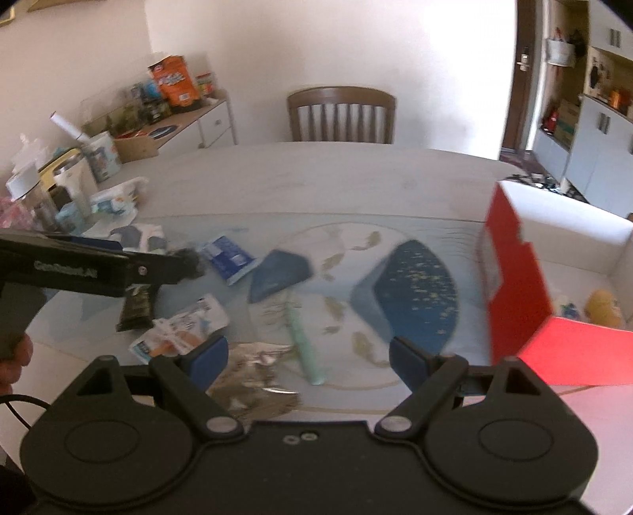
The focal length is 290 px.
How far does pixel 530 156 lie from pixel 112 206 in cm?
335.8

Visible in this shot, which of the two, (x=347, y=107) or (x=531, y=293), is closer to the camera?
(x=531, y=293)

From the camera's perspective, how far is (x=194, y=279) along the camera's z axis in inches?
14.28

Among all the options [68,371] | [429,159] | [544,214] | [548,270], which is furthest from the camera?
[429,159]

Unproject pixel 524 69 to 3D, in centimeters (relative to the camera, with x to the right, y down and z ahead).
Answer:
(209.1, -196.2, 177.3)

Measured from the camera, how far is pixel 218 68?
1.04 meters

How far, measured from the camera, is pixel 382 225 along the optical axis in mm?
414

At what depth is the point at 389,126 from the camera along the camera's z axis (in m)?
1.09

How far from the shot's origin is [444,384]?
0.237 feet

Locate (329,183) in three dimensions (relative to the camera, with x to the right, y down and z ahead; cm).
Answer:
(3.4, -15.5, 50.6)

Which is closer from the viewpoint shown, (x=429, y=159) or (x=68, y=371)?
(x=68, y=371)

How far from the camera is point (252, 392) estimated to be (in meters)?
0.22

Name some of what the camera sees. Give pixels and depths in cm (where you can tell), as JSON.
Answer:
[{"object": "silver foil wrapper", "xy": [257, 372], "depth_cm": 22.7}, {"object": "cluttered sideboard", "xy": [166, 111], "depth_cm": 98.6}, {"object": "mint-green stick", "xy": [305, 349], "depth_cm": 28.2}, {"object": "yellow toy", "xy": [601, 311]}]

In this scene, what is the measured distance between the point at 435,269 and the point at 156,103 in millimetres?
1198

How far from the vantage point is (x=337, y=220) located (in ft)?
1.40

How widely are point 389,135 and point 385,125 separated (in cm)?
4.6

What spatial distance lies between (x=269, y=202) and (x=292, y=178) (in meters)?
0.09

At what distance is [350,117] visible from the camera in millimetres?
1146
